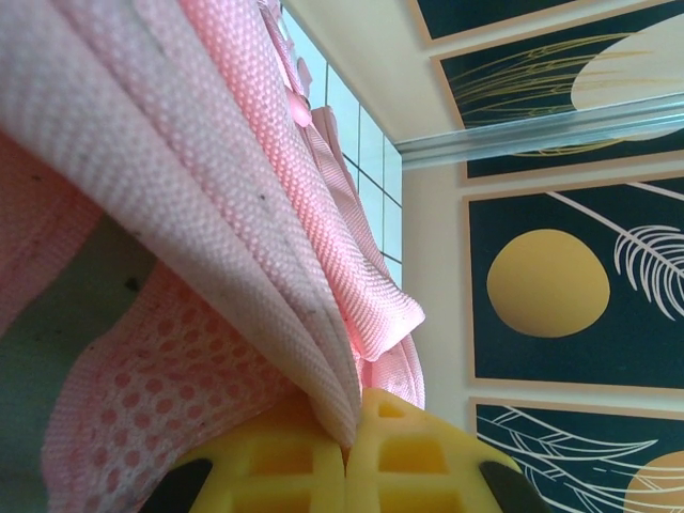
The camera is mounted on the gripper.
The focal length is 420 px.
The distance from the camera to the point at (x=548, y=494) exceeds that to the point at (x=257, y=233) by 56 centimeters.
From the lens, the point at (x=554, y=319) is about 67 centimeters away.
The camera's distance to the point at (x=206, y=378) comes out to 9 centimeters.
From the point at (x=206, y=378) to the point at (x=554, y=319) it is 70 centimeters.
